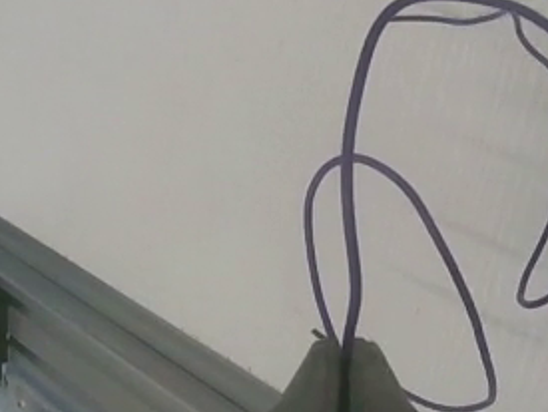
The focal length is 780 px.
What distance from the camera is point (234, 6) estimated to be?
34.6cm

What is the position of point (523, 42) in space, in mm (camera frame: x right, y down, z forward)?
(83, -54, 255)

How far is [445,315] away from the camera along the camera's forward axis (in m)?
0.290

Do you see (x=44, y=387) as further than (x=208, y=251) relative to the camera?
Yes

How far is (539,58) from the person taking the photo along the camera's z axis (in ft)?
0.828

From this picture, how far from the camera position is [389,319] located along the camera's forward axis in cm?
30.9

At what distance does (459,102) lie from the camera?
275 mm

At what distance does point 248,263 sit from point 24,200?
193 millimetres

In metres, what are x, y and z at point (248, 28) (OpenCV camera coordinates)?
(-0.010, -0.075, 0.341)

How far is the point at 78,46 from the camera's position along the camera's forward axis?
428 mm

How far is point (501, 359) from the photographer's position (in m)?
0.276

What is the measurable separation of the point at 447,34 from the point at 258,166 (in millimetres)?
109

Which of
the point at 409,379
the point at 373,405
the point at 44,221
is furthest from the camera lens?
the point at 44,221

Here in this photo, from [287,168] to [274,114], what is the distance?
0.077 feet

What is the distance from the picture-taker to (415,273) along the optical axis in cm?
29.7

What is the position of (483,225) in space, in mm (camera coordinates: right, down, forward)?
(75, 7, 274)

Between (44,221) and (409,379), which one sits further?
(44,221)

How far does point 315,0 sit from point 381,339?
0.138 m

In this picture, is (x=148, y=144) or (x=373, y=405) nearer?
(x=373, y=405)

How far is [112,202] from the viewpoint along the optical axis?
1.402 feet

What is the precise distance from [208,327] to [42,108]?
0.552 feet

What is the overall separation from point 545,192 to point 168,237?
0.669 feet

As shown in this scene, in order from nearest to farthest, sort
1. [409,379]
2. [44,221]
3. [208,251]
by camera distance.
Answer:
[409,379] → [208,251] → [44,221]
